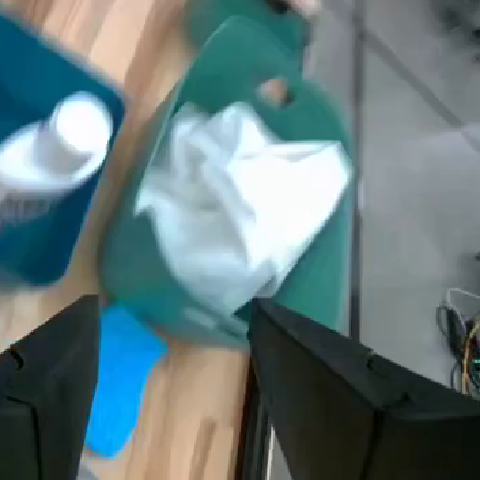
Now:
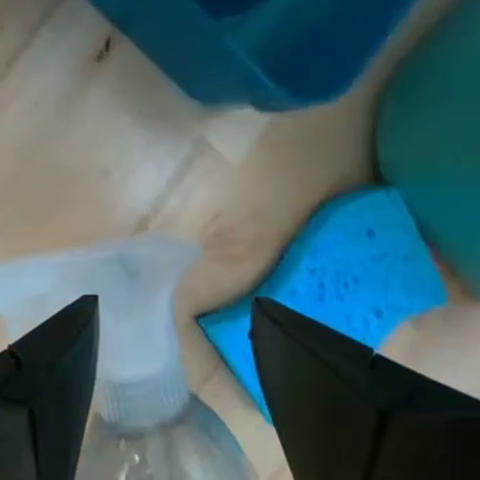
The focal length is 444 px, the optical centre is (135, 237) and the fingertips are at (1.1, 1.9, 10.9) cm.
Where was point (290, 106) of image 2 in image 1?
[45, 284]
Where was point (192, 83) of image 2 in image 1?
out of view
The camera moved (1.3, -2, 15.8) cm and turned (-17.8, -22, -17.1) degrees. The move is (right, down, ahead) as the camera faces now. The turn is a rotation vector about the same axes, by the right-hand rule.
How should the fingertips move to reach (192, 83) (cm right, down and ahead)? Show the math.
Same point in image 1: out of view, so can't triangulate
Depth ≈ 16.5 cm
Right of the camera = (x - centre x) × depth / focal length = (192 - 135) × 16.5 / 444 = 2.1 cm
Down from the camera = (y - centre y) × depth / focal length = (83 - 237) × 16.5 / 444 = -5.7 cm
From the fingertips = (right, down, depth) - fingertips = (2.1, -5.7, 16.5) - (1.1, 1.9, 10.9) = (1.0, -7.6, 5.6) cm
Between the fingers? no
